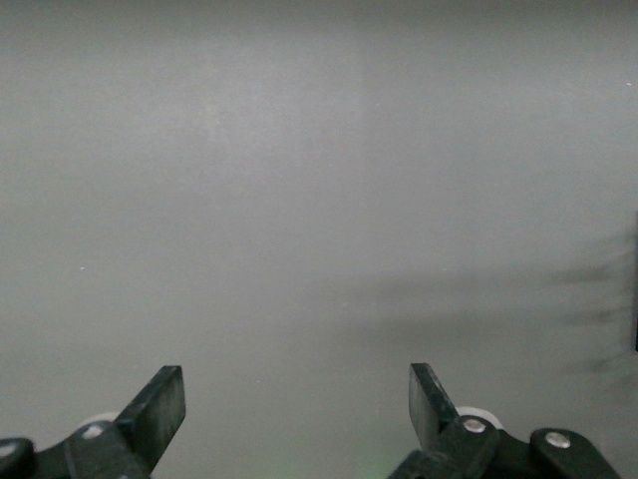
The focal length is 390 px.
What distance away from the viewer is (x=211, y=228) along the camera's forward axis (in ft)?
1.86

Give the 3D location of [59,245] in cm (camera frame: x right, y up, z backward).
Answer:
(-39.4, -0.3, -57.5)

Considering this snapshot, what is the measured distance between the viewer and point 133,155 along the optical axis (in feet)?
1.81

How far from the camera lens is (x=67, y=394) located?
613 millimetres

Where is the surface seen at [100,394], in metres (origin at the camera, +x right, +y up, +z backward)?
(-0.355, -0.241, -0.612)

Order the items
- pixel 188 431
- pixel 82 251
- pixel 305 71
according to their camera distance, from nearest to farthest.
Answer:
pixel 305 71, pixel 82 251, pixel 188 431

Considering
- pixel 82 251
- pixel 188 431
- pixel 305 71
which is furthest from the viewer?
pixel 188 431

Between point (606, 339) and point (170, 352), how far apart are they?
0.67 metres

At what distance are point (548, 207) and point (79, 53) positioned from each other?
0.70 meters

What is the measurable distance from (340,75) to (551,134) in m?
0.31

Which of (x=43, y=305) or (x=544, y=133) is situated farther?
(x=43, y=305)

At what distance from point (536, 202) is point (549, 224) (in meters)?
0.04

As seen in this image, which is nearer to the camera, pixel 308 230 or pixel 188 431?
pixel 308 230

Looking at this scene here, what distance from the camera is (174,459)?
2.064ft

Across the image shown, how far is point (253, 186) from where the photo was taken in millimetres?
558

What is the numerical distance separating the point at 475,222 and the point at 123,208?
0.52 meters

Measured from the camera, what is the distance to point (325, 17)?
1.706 feet

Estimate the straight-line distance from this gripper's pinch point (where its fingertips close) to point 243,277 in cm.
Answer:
42.9

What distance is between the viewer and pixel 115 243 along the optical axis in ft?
1.88

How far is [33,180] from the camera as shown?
1.835 ft

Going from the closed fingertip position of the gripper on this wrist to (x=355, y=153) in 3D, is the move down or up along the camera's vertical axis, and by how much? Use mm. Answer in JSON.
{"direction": "up", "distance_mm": 191}

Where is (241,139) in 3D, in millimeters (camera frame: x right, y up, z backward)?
(-114, 148, -547)

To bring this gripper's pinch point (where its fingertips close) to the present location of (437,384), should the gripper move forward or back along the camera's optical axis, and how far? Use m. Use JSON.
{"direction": "back", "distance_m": 0.034}

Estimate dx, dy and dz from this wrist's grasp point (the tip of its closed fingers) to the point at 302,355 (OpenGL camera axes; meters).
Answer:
(-0.020, -0.111, -0.434)

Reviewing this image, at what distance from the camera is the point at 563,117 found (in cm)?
53.7

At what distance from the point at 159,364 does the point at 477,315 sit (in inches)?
19.61

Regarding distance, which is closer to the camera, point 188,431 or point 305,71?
point 305,71
